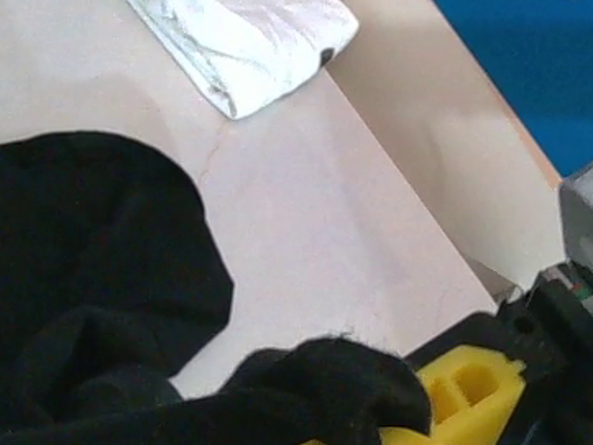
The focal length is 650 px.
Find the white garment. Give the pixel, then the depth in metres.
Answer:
[230, 9], 0.556 metres

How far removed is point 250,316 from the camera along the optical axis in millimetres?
495

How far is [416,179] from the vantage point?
0.778 m

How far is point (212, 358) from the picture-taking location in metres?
0.457

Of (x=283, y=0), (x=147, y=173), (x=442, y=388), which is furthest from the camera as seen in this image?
(x=283, y=0)

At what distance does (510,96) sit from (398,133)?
0.143 meters

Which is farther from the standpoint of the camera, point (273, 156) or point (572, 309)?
point (273, 156)

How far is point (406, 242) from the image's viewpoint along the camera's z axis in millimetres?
666

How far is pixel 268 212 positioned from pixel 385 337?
6.01 inches

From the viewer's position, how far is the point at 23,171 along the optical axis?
1.361ft

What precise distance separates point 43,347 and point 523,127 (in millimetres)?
532

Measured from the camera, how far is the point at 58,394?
1.128 ft

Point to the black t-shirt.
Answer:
[0,322]

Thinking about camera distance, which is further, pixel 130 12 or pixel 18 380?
pixel 130 12

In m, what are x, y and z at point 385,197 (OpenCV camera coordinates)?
(0.094, -0.026, 0.676)

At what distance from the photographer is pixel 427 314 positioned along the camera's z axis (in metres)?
0.631

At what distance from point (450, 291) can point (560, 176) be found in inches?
6.98

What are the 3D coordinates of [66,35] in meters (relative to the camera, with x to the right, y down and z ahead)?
(-0.175, -0.144, 0.514)

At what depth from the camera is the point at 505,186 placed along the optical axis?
72.3cm
